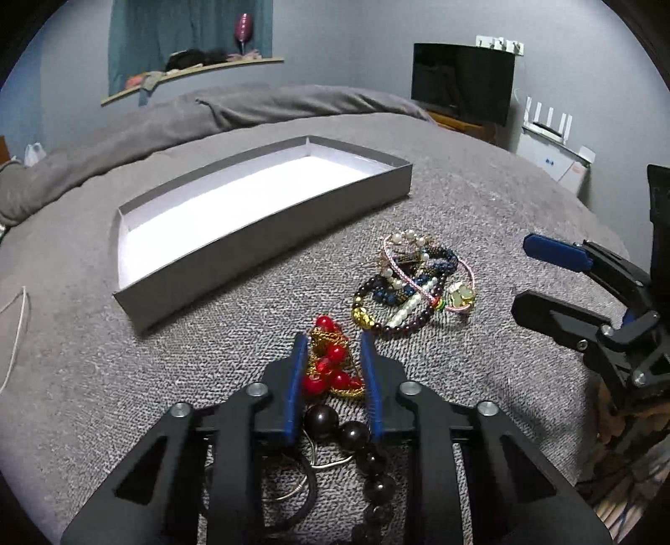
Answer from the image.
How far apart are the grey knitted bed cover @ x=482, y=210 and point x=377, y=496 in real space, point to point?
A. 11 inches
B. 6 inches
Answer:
A
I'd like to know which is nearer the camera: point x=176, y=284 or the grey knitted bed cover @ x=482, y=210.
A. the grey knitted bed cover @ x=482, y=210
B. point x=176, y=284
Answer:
B
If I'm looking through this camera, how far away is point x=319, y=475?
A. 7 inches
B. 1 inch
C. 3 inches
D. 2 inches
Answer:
C
